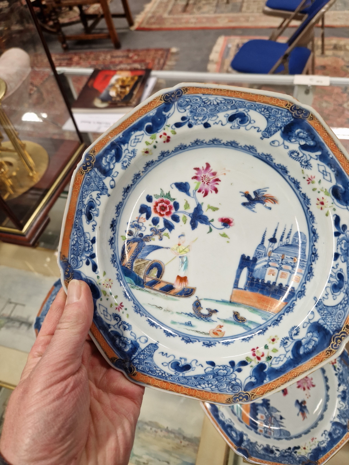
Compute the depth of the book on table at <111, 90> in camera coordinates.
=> 115.2 cm
